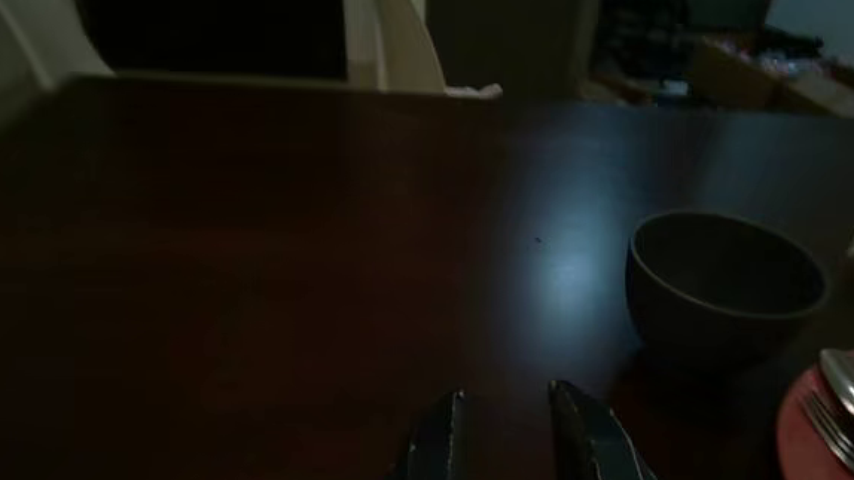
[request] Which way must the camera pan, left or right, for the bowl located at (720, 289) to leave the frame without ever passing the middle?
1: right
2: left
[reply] 2
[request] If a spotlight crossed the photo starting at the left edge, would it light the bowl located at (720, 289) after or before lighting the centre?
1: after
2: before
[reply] 1
